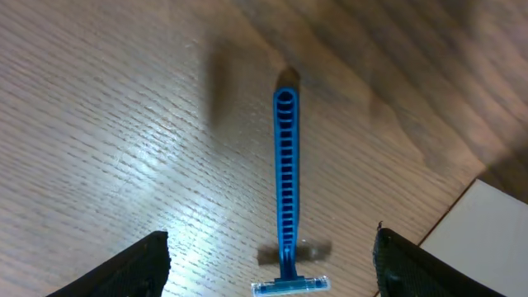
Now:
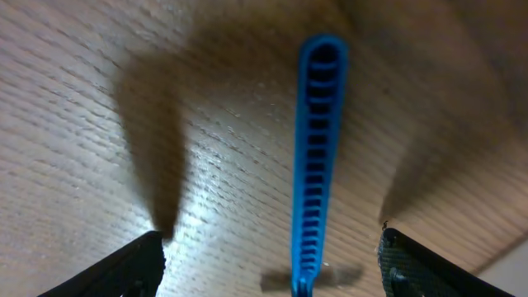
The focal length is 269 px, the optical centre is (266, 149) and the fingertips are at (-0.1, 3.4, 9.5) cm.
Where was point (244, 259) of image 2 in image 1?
[245, 236]
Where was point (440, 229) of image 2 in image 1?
[380, 211]
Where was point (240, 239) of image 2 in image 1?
[242, 219]
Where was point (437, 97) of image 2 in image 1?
[356, 119]
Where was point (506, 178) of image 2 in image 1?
[421, 174]
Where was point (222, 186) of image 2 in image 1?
[230, 178]
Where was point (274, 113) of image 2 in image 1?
[261, 130]
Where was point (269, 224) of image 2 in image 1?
[262, 207]
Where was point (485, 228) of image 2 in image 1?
[411, 209]
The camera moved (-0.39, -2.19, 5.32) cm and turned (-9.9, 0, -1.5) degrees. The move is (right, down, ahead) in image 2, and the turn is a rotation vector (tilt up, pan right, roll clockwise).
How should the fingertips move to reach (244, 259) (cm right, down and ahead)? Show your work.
Same point in image 1: (245, 236)
Lens distortion: small
Without the rotation = (245, 236) rotated by (9.9, 0, 1.5) degrees = (244, 186)
Shift in y = 186 - 259 = -73 px
Pixels from centre = 186 - 149 = 37 px
Depth = (focal length * move down - pixels from centre * move ahead) / shift = (269 * (-2.19) - 37 * 5.32) / (-73) = (-589.11 - 196.84) / (-73) = -785.95 / (-73) = 10.8 cm
Right of the camera = (x - centre x) * depth / focal length = (244 - 266) * 10.8 / 269 = -0.9 cm
Down from the camera = (y - centre y) * depth / focal length = (259 - 149) * 10.8 / 269 = 4.4 cm
From the fingertips = (right, down, depth) - fingertips = (-0.9, 4.4, 10.8) - (-0.1, 3.4, 9.5) = (-0.8, 1.0, 1.3) cm
Would closing now pinch that exact spot? maybe
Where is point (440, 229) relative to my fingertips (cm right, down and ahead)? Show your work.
Same point in image 1: (380, 211)
Lens distortion: small
Without the rotation = (380, 211) rotated by (9.9, 0, 1.5) degrees = (376, 166)
Shift in x = 376 - 440 = -64 px
Pixels from centre = 376 - 266 = 110 px
Depth = (focal length * move right - pixels from centre * move ahead) / shift = (269 * (-0.39) - 110 * 5.32) / (-64) = (-104.91 - 585.2) / (-64) = -690.11 / (-64) = 10.8 cm
Right of the camera = (x - centre x) * depth / focal length = (440 - 266) * 10.8 / 269 = 7.0 cm
Down from the camera = (y - centre y) * depth / focal length = (229 - 149) * 10.8 / 269 = 3.2 cm
From the fingertips = (right, down, depth) - fingertips = (7.0, 3.2, 10.8) - (-0.1, 3.4, 9.5) = (7.1, -0.2, 1.3) cm
Would closing now pinch that exact spot? no
